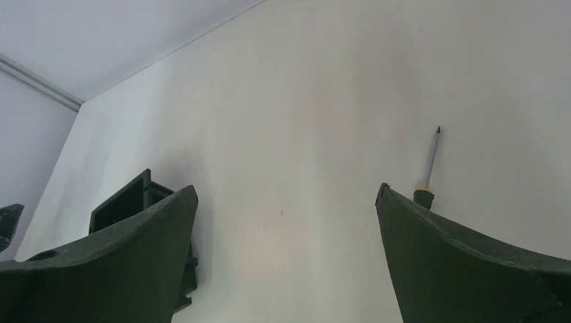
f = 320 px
Question: The table at (306, 114) — depth (millimeters)? Leave out the unit.
Answer: 401

Question: what depth is the bin at (127, 201) at
[millimeters] Leave out the unit.
Answer: 446

Question: Depth of the screwdriver at (430, 163) from the viewer (millimeters)? Leave out the unit.
Answer: 290

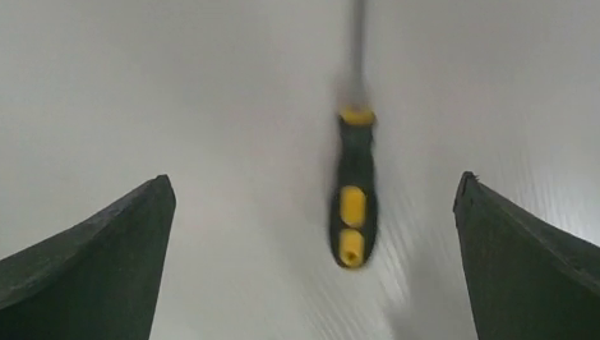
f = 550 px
Question: The screwdriver at (352, 192) — depth (millimeters)? Leave out the unit.
Answer: 260

Question: what depth is the surface at (225, 194) at
[millimeters] Leave out the unit.
Answer: 288

Question: Depth of the surface at (543, 256) from the viewer (millimeters)? Leave out the unit.
Answer: 91

